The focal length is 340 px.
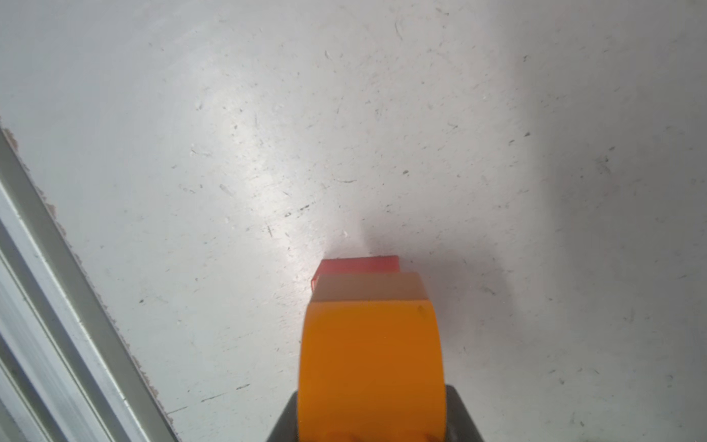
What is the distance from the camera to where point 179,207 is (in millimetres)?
136

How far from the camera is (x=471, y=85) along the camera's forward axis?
12.0 centimetres

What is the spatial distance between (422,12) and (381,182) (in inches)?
2.22

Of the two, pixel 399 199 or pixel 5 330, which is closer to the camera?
pixel 399 199

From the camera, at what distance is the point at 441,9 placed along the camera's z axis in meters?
0.12

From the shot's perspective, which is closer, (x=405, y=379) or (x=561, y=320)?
(x=405, y=379)

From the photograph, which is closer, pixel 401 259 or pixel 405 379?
pixel 405 379

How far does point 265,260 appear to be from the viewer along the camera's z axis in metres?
0.14

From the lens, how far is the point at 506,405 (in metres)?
0.15

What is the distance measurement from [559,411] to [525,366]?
0.03m

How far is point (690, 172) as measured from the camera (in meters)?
0.12

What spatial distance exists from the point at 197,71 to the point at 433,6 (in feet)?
0.28

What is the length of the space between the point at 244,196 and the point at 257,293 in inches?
1.51

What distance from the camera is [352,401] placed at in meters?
0.07

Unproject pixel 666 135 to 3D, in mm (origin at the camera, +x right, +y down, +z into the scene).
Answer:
(110, -28, 120)

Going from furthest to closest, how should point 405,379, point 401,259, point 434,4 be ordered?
point 401,259 > point 434,4 > point 405,379

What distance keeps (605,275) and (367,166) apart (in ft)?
0.32

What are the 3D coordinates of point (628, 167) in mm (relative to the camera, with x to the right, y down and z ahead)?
(99, -18, 123)

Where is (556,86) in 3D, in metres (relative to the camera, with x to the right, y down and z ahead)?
(0.070, -0.044, 0.118)

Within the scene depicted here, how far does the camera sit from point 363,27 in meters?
0.12

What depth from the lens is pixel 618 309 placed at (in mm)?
135

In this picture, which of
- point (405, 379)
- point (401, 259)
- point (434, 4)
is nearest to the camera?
point (405, 379)

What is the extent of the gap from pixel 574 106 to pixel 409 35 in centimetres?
6.2
